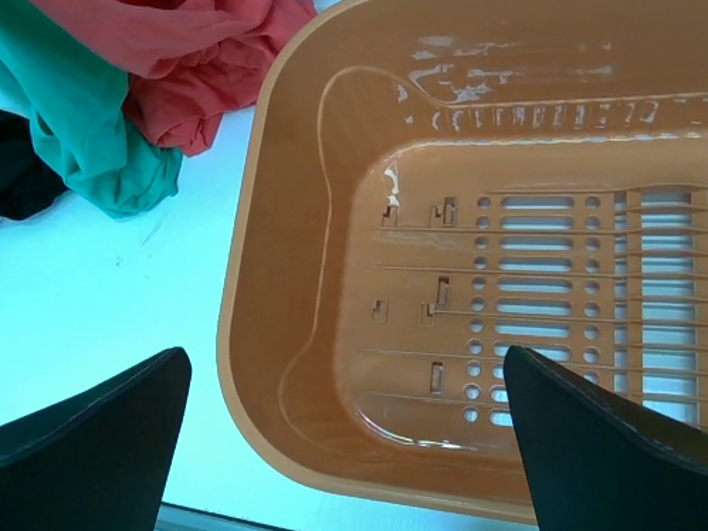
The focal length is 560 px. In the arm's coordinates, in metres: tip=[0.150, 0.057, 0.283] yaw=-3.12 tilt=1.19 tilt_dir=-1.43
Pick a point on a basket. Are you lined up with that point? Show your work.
Basket: at (275, 304)
Spot straight below the gripper: (450, 424)
Gap right in the picture ≈ -0.087 m
Gap up in the picture ≈ 0.065 m
Picture right, in the arm's axes = (cos(yaw), sin(yaw)) = (cos(-3.12), sin(-3.12)) = (-1.000, -0.022)
Picture up, in the arm's axes = (-sin(yaw), cos(yaw)) = (0.022, -1.000)
Move = gap right × picture right + gap up × picture up = -0.087 × (-1.000, -0.022) + 0.065 × (0.022, -1.000) = (0.088, -0.063) m
Goal = tip + move = (0.150, 0.057) + (0.088, -0.063) = (0.238, -0.006) m
Distance to move = √(0.088² + (-0.063)²) = 0.108 m
Lined up (within 0.02 m)? 0.108 ≥ 0.02, so no
